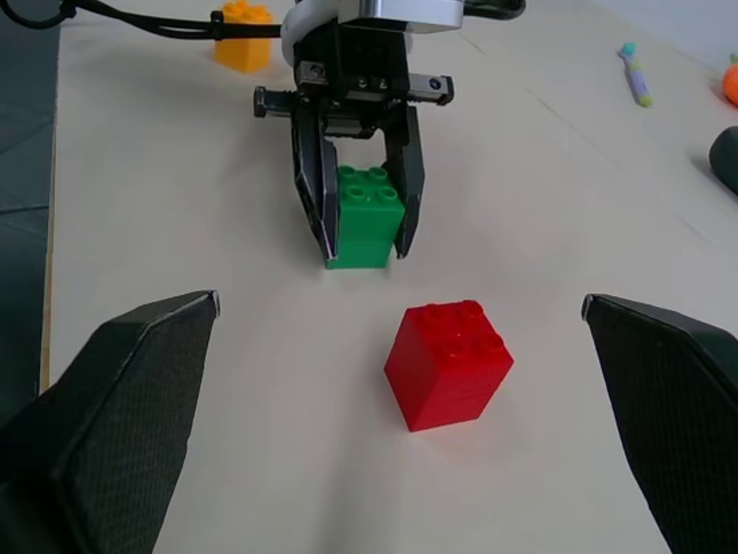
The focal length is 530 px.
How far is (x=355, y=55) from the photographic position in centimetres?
23.1

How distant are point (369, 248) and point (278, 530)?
128 mm

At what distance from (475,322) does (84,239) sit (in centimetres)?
17.0

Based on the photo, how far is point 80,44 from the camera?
34.9 centimetres

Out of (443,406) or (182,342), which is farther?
(443,406)

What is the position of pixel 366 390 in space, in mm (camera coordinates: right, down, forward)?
(-1, 44, 206)

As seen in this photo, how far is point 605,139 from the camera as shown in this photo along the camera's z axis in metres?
0.448

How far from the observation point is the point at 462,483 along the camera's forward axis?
0.611 ft

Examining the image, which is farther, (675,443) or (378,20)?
(378,20)

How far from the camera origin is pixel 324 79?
0.770ft

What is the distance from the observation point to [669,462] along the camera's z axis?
7.4 cm

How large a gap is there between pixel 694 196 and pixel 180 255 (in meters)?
0.380

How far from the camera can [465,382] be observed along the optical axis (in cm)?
18.0

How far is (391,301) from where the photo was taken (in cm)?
24.4

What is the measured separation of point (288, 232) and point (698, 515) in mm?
217

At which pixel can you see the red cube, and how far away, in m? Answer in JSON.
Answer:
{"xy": [450, 362], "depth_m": 0.175}

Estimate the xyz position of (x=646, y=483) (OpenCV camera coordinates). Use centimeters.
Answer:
(4.2, 3.1, 7.9)

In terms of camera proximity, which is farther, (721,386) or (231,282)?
(231,282)

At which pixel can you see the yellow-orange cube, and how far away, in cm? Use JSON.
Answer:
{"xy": [243, 54], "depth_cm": 36.6}
